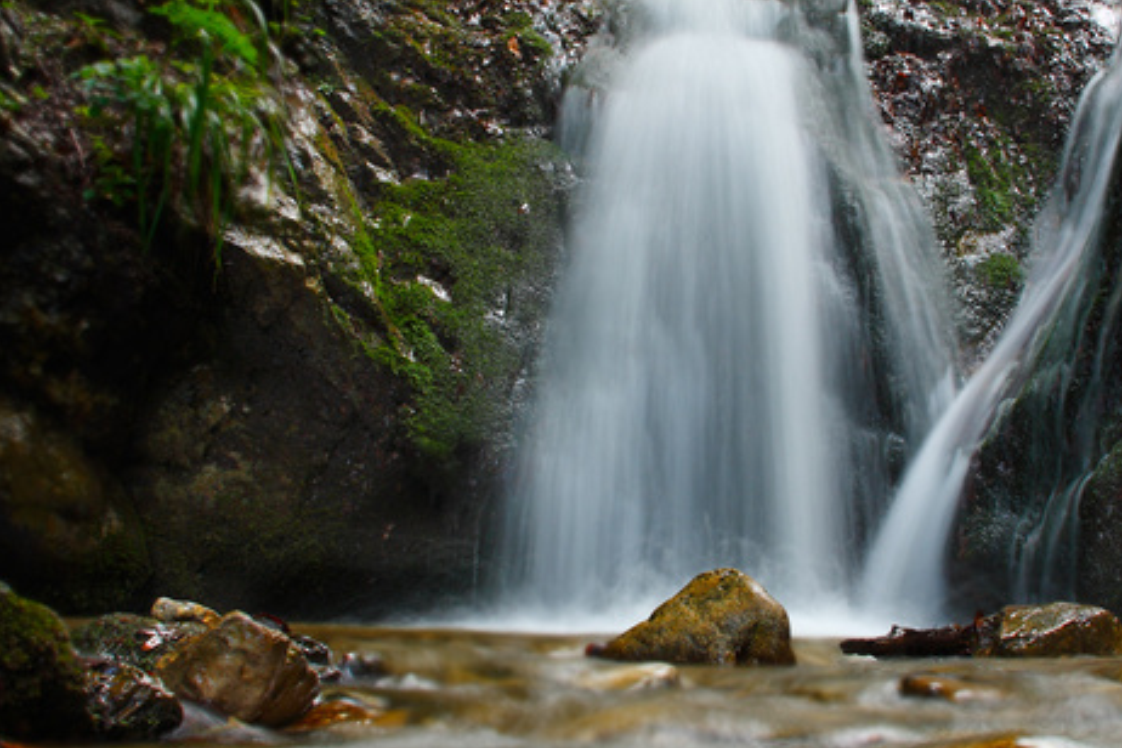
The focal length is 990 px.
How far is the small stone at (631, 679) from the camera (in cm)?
352.0
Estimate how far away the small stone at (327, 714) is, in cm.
315.2
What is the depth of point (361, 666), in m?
3.807
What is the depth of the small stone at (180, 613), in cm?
380.5
